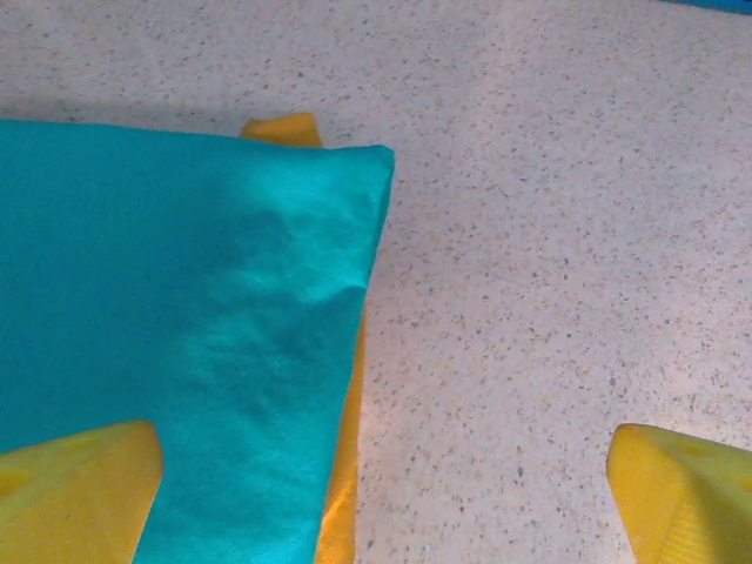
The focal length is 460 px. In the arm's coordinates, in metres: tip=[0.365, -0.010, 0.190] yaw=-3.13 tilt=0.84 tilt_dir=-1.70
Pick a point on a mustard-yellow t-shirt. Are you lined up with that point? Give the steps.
Mustard-yellow t-shirt: pixel (342, 482)
Spot straight below the gripper: (343, 449)
Gap right in the image ≈ 0.001 m
Gap up in the image ≈ -0.013 m
Image right, in the arm's axes = (cos(yaw), sin(yaw)) = (cos(-3.13), sin(-3.13)) = (-1.000, -0.012)
Image up, in the arm's axes = (-sin(yaw), cos(yaw)) = (0.012, -1.000)
Move = gap right × image right + gap up × image up = 0.001 × (-1.000, -0.012) + (-0.013) × (0.012, -1.000) = (-0.001, 0.013) m
Target = tip + move = (0.365, -0.010) + (-0.001, 0.013) = (0.364, 0.003) m
Length of the move = √((-0.001)² + 0.013²) = 0.013 m
Lined up (within 0.02 m)? 0.013 < 0.02, so yes
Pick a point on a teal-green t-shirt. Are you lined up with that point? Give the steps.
Teal-green t-shirt: pixel (178, 306)
Spot straight below the gripper: (343, 449)
Gap right in the image ≈ -0.067 m
Gap up in the image ≈ 0.052 m
Image right, in the arm's axes = (cos(yaw), sin(yaw)) = (cos(-3.13), sin(-3.13)) = (-1.000, -0.012)
Image up, in the arm's axes = (-sin(yaw), cos(yaw)) = (0.012, -1.000)
Move = gap right × image right + gap up × image up = -0.067 × (-1.000, -0.012) + 0.052 × (0.012, -1.000) = (0.068, -0.051) m
Target = tip + move = (0.365, -0.010) + (0.068, -0.051) = (0.433, -0.061) m
Length of the move = √(0.068² + (-0.051)²) = 0.085 m
Lined up (within 0.02 m)? 0.085 ≥ 0.02, so no
